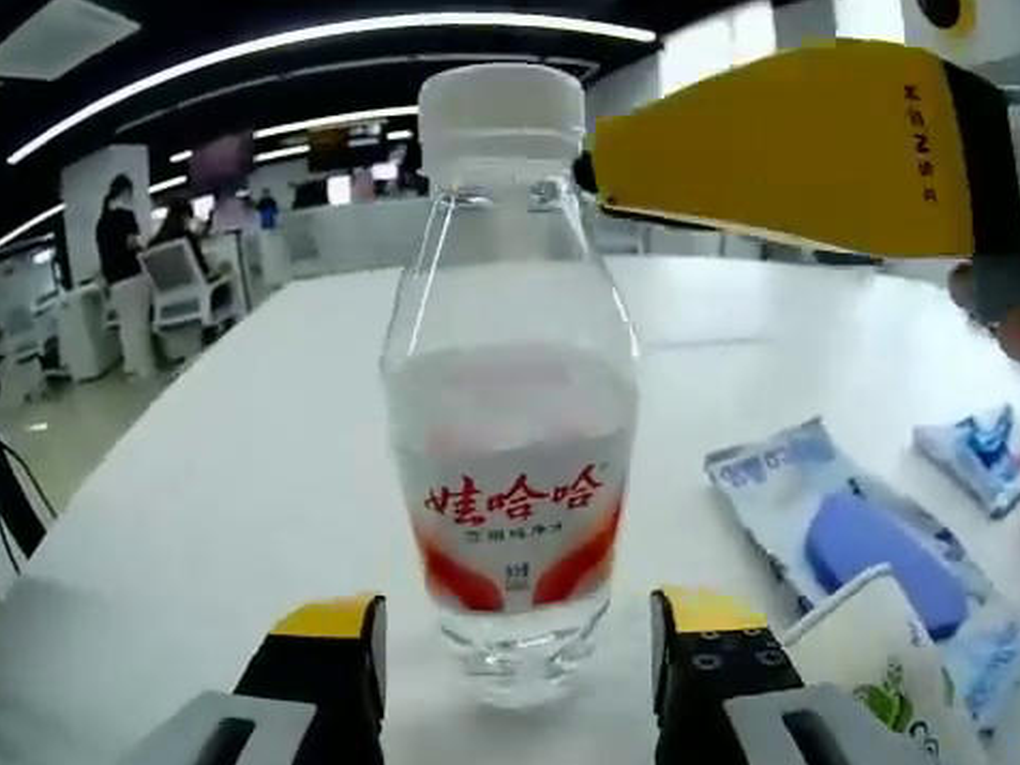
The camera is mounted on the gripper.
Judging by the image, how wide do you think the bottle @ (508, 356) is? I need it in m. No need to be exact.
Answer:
0.05 metres.
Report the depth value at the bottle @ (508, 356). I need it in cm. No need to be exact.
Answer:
7 centimetres.
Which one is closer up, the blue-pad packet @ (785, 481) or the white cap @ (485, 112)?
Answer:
The white cap.
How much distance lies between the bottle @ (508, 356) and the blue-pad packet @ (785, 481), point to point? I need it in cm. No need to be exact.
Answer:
22 centimetres.
